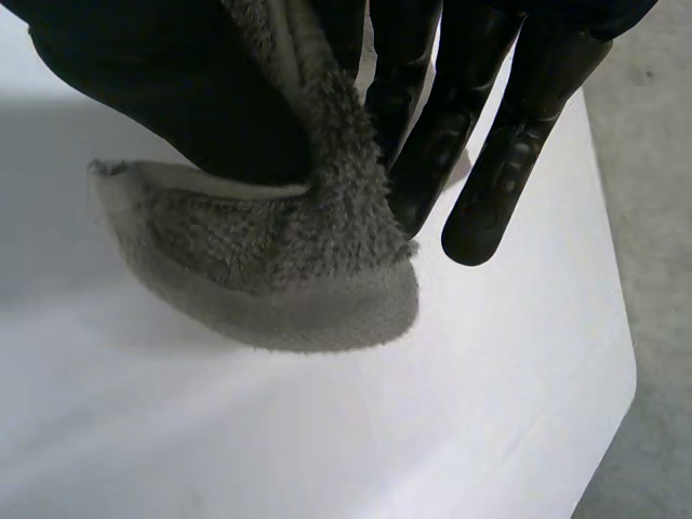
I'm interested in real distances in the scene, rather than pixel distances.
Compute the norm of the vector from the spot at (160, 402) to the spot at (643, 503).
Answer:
Around 0.825 m
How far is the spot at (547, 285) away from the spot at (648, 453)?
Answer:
Around 0.436 m
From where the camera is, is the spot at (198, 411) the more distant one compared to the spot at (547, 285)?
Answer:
Nope
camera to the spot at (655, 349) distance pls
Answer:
Around 0.618 m
